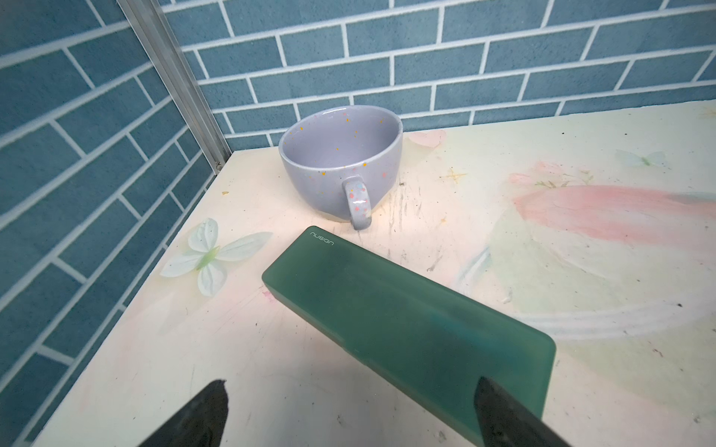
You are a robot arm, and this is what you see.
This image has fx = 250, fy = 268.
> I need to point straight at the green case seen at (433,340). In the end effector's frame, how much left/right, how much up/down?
It's 5.5 cm right and 4.7 cm down.
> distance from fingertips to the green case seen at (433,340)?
9.2 cm away.
